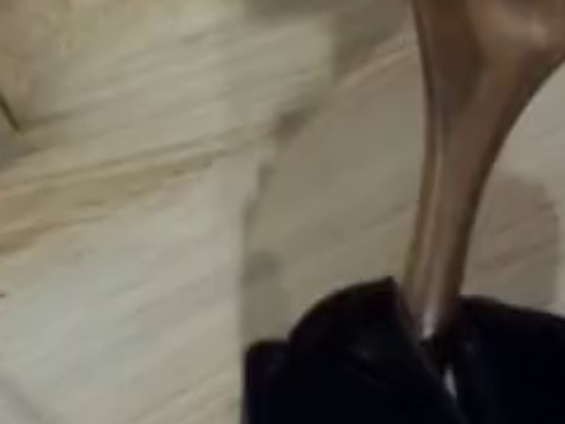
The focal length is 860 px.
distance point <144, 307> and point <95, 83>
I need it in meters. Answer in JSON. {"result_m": 0.082}
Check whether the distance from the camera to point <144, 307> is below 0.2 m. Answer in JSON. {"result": false}
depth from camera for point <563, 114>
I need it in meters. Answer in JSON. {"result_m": 0.303}
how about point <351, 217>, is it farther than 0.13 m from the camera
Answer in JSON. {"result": true}
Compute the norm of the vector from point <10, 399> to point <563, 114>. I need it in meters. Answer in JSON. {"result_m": 0.224}
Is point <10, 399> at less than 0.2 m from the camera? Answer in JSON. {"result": false}
